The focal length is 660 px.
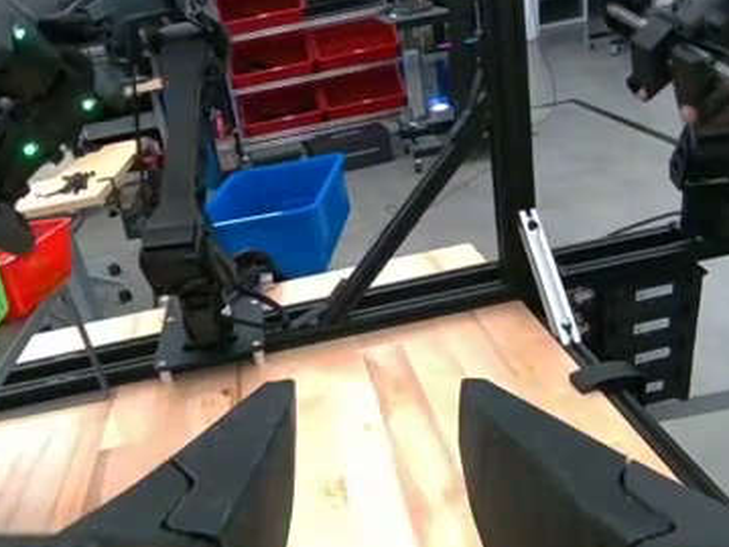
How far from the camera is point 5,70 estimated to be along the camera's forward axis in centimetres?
45.0

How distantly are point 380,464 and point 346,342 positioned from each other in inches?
8.36

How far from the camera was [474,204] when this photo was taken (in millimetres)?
3210

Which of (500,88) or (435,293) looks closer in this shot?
(500,88)

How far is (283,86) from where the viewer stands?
439.5 cm

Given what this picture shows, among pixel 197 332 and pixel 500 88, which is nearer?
pixel 500 88

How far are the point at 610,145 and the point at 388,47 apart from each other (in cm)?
154.2

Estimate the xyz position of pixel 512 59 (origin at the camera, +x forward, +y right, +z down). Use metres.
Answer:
(0.663, 0.144, -0.208)

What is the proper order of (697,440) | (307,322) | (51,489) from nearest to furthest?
(51,489) < (307,322) < (697,440)

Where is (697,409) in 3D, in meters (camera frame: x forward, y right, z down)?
(1.820, 0.896, 0.370)

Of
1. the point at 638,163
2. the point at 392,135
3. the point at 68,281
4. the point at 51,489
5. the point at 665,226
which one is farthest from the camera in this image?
the point at 392,135

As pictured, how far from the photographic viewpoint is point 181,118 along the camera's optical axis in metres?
0.695

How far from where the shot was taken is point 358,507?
0.511 m

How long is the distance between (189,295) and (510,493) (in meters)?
0.664

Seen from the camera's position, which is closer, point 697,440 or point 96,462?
point 96,462

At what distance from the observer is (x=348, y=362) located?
2.307 feet

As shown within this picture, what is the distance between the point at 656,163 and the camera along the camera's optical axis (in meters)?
3.482

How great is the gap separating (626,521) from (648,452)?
51.6 cm

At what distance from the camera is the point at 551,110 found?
4.710 metres

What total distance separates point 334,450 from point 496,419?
50.9 cm

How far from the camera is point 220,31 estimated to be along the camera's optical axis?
75.4 centimetres

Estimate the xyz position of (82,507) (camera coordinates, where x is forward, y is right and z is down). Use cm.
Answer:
(55.3, -24.9, 20.5)

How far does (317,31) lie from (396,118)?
0.769 meters
